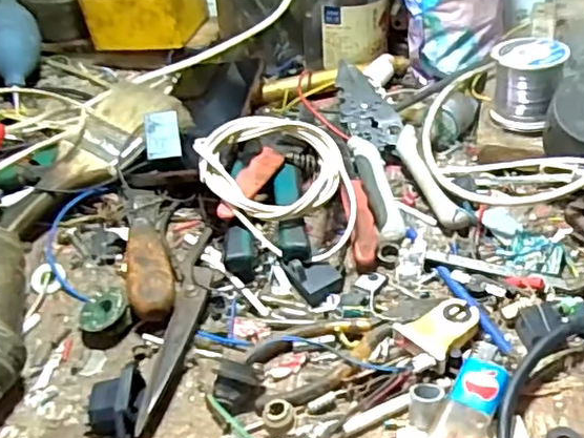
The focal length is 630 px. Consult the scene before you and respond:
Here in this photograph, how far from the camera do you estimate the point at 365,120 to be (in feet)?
1.629

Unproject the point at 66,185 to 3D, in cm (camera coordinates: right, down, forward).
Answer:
(-15.6, -2.4, 45.3)

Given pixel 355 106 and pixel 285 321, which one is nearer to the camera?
pixel 285 321

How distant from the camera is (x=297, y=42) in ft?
1.980

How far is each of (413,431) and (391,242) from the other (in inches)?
5.23

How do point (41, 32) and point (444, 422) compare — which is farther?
point (41, 32)

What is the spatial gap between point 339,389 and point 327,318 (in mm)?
47

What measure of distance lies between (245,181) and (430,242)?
0.131m

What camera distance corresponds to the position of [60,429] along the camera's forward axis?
1.119ft

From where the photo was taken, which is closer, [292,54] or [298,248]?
[298,248]

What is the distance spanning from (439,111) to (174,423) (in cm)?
30.2

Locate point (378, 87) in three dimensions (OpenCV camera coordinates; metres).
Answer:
(0.076, -0.115, 0.545)

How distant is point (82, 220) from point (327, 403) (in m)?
0.240

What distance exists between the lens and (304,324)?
14.54 inches

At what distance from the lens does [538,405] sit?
31.9cm

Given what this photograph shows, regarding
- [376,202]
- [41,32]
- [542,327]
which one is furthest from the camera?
[41,32]

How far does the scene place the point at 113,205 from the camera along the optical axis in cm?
45.4

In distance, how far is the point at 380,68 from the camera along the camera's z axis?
554 millimetres

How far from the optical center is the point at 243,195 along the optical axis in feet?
1.343

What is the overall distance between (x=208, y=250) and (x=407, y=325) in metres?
0.148

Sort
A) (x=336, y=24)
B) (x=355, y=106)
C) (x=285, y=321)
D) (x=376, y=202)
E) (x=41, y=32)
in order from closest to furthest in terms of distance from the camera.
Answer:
(x=285, y=321)
(x=376, y=202)
(x=355, y=106)
(x=336, y=24)
(x=41, y=32)

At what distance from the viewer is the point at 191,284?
1.281 feet

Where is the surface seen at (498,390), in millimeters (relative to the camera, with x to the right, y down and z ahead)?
(103, 85, 309)
